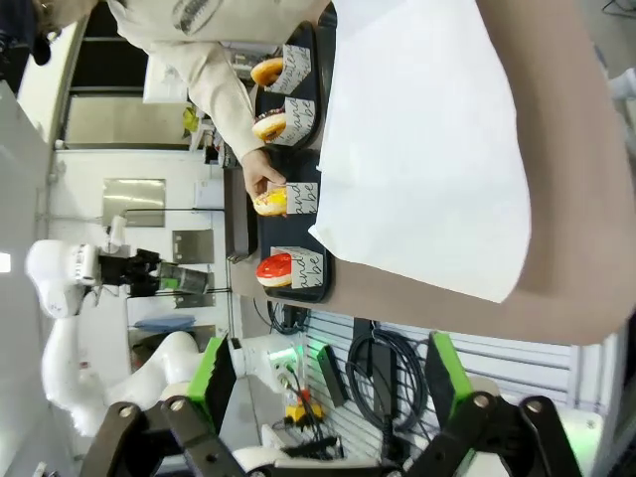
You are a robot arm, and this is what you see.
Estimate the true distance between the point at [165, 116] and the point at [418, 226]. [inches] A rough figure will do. approximately 160in
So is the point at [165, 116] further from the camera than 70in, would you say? yes
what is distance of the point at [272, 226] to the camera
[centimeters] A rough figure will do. approximately 78cm
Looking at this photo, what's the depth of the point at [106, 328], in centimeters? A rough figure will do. approximately 343cm
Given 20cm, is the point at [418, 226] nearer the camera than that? no
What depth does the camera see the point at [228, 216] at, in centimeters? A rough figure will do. approximately 112cm
